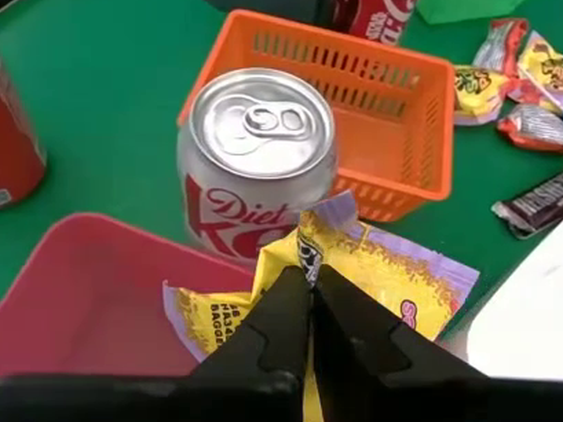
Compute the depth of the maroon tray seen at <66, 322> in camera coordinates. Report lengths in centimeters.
21.9 centimeters or so.
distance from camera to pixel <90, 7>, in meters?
I'd estimate 0.364 meters.
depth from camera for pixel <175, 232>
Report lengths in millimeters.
Close to 270 millimeters.
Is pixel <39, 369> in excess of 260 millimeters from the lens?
no
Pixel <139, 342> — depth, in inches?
I'd say 9.1 inches.
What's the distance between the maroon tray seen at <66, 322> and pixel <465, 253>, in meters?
approx 0.240 meters
